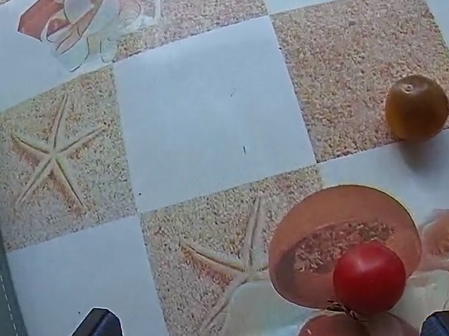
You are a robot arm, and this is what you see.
What's the actual width across the red tomato at x=368, y=277? Measure in m.
=> 0.023 metres
